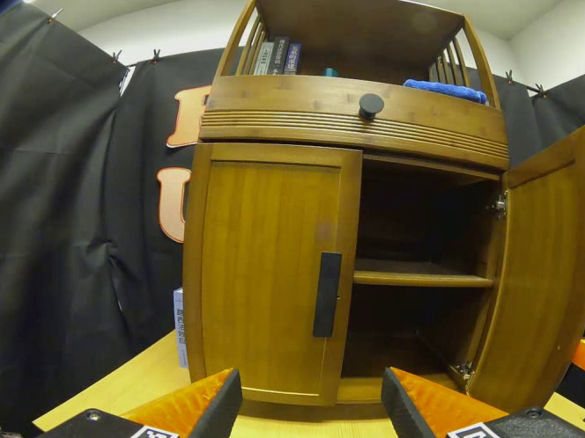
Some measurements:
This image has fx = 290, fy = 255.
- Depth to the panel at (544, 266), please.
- 279 millimetres.
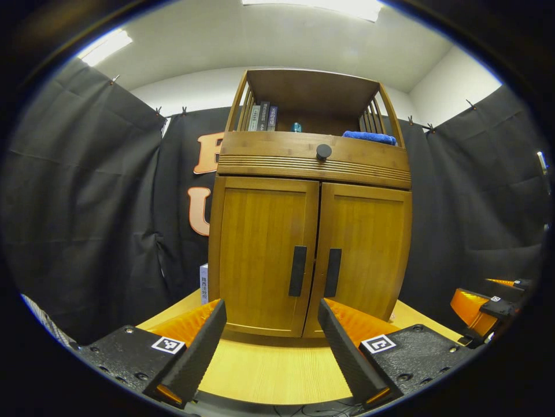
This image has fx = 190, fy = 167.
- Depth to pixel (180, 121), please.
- 1129 millimetres.
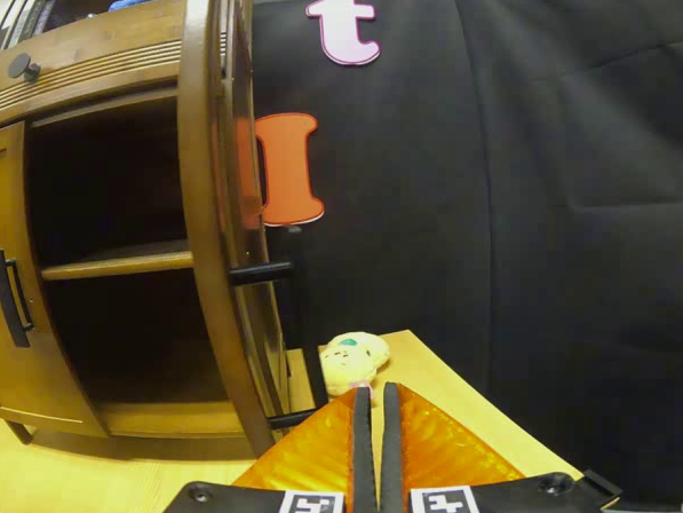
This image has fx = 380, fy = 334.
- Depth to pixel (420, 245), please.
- 1052 millimetres.
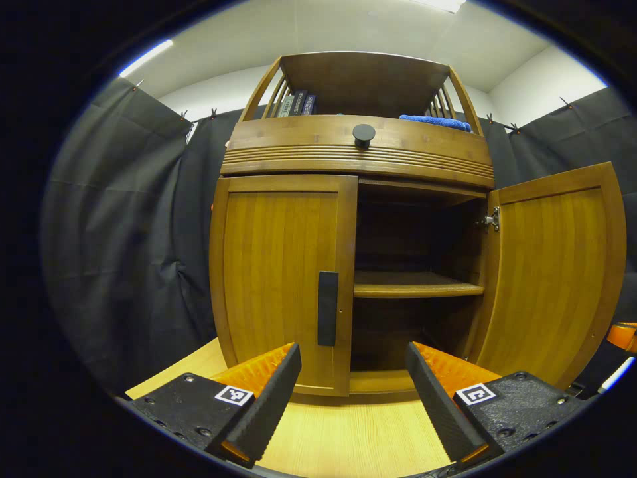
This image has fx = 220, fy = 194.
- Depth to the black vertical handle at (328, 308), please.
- 321 millimetres.
